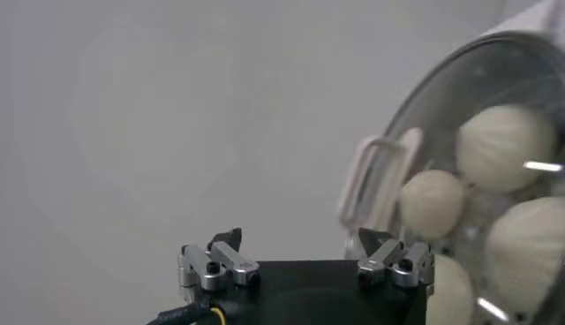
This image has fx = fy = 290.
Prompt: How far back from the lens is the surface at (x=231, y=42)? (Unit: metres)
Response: 0.586 m

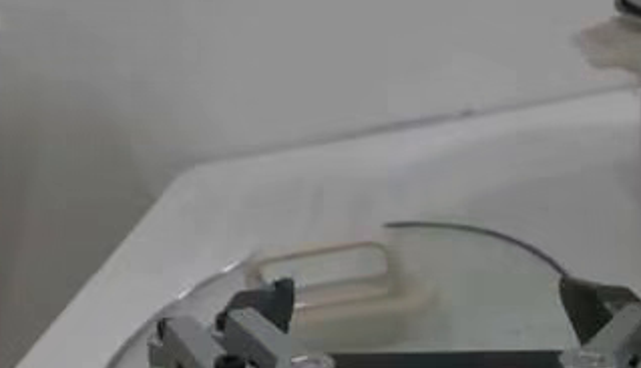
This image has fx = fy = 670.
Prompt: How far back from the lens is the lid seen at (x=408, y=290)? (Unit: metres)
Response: 0.375 m

